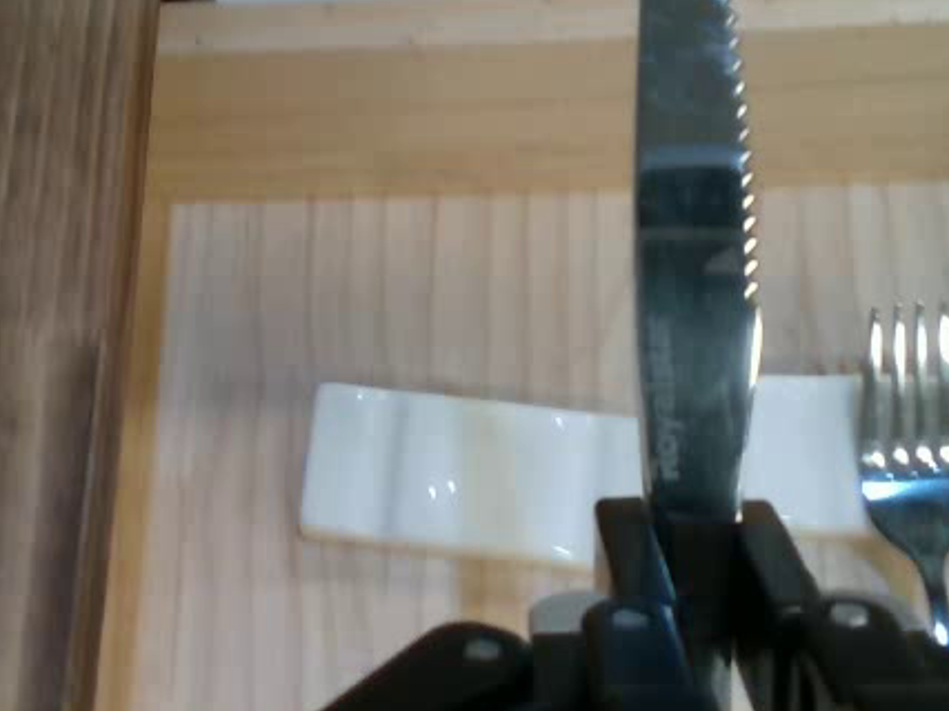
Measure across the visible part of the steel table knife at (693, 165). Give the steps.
True size ≈ 1.3 cm
Opposite edges: (637, 167), (748, 164)
Size in pixels = sqrt((748 - 637)^2 + (167 - 164)^2) = 111 px
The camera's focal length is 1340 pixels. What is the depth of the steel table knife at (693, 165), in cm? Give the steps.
Depth = focal length * true size / size in pixels = 1340 * 1.3 / 111 = 15.7 cm
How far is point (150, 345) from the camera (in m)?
0.424
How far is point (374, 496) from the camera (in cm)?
38.4
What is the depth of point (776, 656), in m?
0.146
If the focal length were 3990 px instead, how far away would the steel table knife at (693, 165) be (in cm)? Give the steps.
Depth = focal length * true size / size in pixels = 3990 * 1.3 / 111 = 46.7 cm
